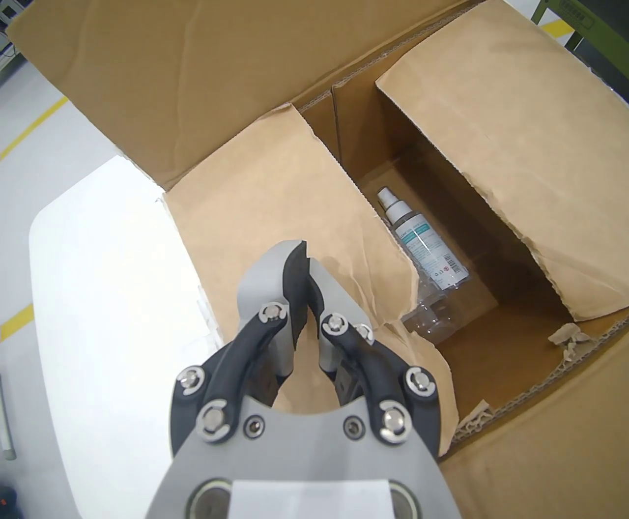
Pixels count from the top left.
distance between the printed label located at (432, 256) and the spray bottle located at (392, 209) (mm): 72
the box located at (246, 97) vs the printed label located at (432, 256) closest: box
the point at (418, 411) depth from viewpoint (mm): 68
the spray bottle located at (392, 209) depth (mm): 279
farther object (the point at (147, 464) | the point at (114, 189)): point at (114, 189)
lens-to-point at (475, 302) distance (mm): 258
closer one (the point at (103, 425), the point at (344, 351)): point at (344, 351)
